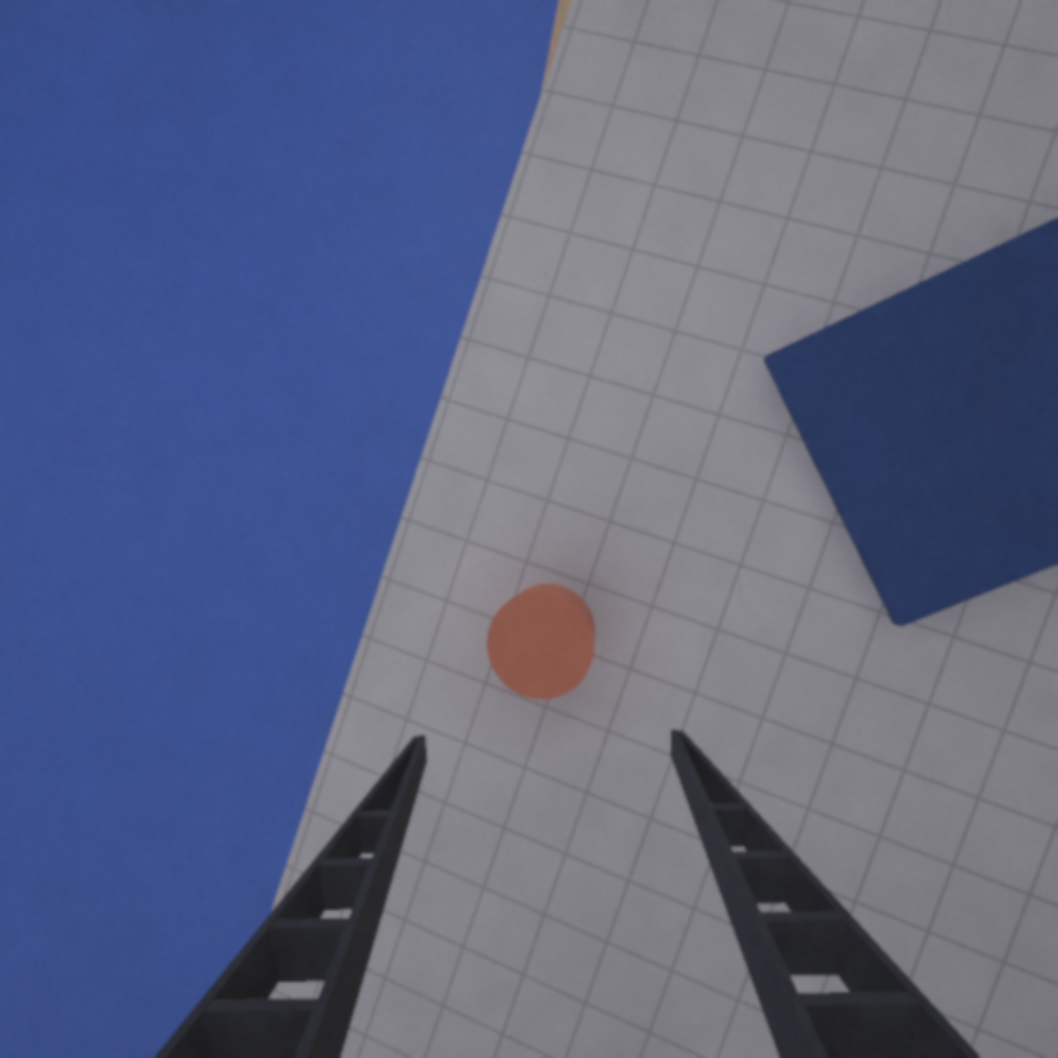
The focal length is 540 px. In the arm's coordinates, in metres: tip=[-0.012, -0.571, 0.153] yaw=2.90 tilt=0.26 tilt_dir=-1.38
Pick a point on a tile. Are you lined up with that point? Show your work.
Tile: at (939, 426)
Where the gripper would land: (566, 675)
Offset right in the image ≈ 0.129 m
Offset up in the image ≈ 0.084 m
Image right, in the arm's axes = (cos(yaw), sin(yaw)) = (cos(2.90), sin(2.90)) = (-0.971, 0.239)
Image up, in the arm's axes = (-sin(yaw), cos(yaw)) = (-0.239, -0.971)
Move = offset right * image right + offset up * image up = 0.129 * (-0.971, 0.239) + 0.084 * (-0.239, -0.971) = (-0.145, -0.051) m
Goal = tip + move = (-0.012, -0.571) + (-0.145, -0.051) = (-0.157, -0.622) m
Length of the move = sqrt((-0.145)^2 + (-0.051)^2) = 0.154 m
Lined up (within 0.02 m)? 0.154 >= 0.02, so no
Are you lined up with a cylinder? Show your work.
Cylinder: at (543, 641)
Where the gripper would land: (566, 675)
Offset right in the image ≈ -0.006 m
Offset up in the image ≈ 0.018 m
Image right, in the arm's axes = (cos(yaw), sin(yaw)) = (cos(2.90), sin(2.90)) = (-0.971, 0.239)
Image up, in the arm's axes = (-sin(yaw), cos(yaw)) = (-0.239, -0.971)
Move = offset right * image right + offset up * image up = -0.006 * (-0.971, 0.239) + 0.018 * (-0.239, -0.971) = (0.002, -0.019) m
Goal = tip + move = (-0.012, -0.571) + (0.002, -0.019) = (-0.010, -0.590) m
Length of the move = sqrt(0.002^2 + (-0.019)^2) = 0.019 m
Lined up (within 0.02 m)? 0.019 < 0.02, so yes
